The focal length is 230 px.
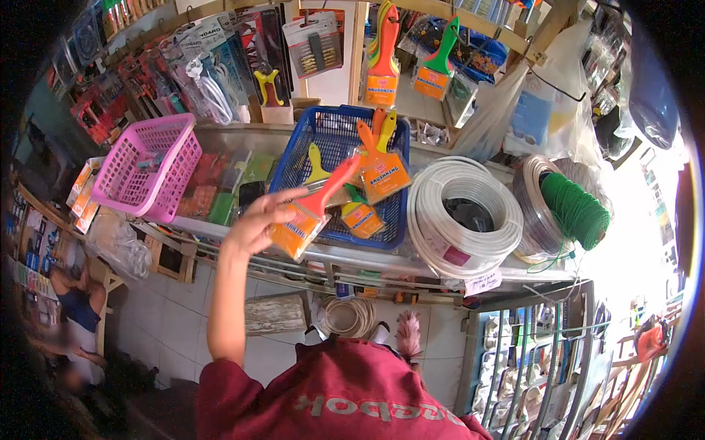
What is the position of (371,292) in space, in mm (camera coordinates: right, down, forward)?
(121, 408, 1234)

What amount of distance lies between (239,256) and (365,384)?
0.274 meters

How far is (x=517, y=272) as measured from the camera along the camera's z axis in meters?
0.464

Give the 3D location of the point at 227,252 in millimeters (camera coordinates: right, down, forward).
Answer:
(-185, 49, 303)

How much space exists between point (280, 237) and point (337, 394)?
0.237 meters

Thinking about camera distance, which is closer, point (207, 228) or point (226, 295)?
point (226, 295)

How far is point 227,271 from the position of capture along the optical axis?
0.311 m

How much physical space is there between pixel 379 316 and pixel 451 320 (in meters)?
0.549

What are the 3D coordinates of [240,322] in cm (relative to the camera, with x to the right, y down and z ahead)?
(-19.1, 17.8, 33.1)

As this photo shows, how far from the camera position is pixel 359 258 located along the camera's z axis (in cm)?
47.4

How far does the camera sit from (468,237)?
1.112 ft

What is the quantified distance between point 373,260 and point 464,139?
1.281 feet

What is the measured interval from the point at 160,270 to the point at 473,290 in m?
1.732

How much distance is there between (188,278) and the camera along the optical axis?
1307 millimetres

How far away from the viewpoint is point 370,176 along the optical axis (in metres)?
0.472

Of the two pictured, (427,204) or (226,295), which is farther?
(427,204)

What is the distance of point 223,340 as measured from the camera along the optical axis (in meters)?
0.304

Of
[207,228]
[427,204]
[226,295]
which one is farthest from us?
[207,228]

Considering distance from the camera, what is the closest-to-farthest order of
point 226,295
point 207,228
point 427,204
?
point 226,295 → point 427,204 → point 207,228

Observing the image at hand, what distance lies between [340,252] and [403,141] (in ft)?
0.944

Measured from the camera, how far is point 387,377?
306 millimetres

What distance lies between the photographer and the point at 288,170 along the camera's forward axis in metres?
0.463
